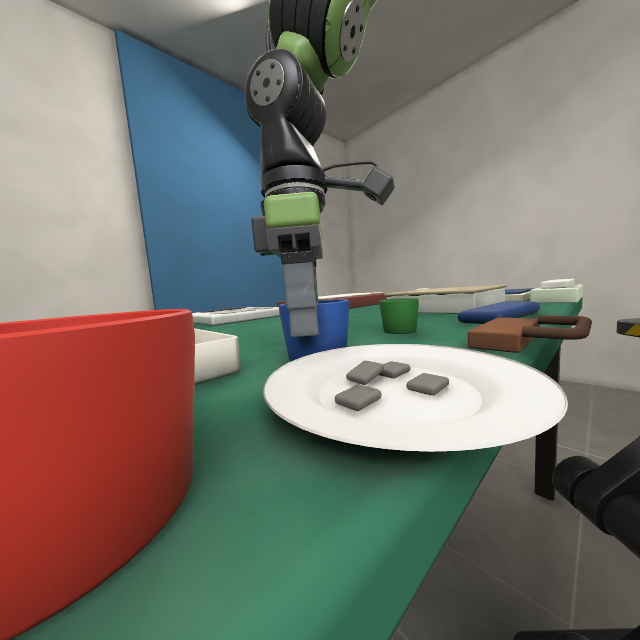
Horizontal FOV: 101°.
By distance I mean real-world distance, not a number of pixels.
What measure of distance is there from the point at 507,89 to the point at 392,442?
10.375ft

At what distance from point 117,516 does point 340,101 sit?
133.19 inches

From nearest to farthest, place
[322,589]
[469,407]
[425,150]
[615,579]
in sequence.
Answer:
[322,589] < [469,407] < [615,579] < [425,150]

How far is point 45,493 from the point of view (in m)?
0.066

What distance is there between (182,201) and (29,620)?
243.9 cm

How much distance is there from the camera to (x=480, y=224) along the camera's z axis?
7.852 ft

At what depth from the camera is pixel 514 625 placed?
656 mm

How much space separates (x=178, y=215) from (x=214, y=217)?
28.3 cm

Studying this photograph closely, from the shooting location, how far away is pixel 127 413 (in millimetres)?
79

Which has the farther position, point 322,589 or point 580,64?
point 580,64

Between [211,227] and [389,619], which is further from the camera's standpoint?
[211,227]

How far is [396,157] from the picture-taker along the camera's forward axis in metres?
2.887

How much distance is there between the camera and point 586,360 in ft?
6.576

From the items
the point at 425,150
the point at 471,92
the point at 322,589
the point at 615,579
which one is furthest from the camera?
the point at 425,150

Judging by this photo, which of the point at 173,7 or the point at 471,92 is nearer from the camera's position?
the point at 173,7

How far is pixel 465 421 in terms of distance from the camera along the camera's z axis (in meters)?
0.127

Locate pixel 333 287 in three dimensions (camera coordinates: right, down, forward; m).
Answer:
(0.170, -0.410, 3.321)

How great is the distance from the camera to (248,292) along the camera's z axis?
96.97 inches

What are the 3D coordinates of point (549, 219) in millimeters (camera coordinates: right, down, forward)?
(1790, -784, 2052)

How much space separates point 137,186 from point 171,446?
2.375 m

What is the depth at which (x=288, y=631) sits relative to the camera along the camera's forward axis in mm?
70

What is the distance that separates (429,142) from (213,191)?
214.0 cm

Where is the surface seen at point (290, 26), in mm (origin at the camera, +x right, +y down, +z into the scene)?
(-26, -260, 233)
